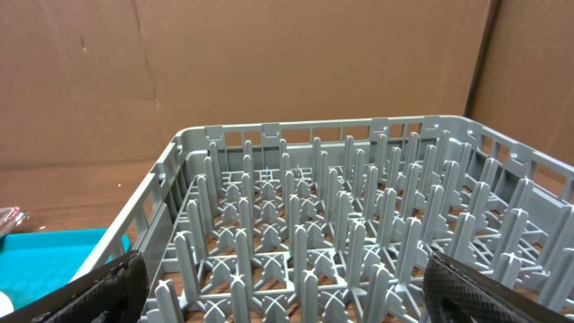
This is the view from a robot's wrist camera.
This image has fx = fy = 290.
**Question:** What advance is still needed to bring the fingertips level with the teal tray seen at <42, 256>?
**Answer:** approx. 20.0 centimeters

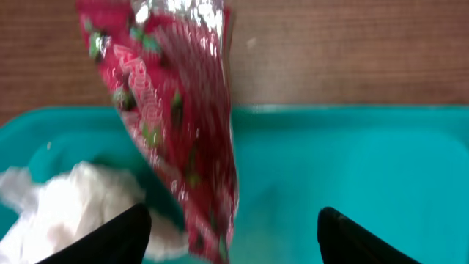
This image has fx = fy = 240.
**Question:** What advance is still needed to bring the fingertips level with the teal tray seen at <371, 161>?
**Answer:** approx. 5.3 centimeters

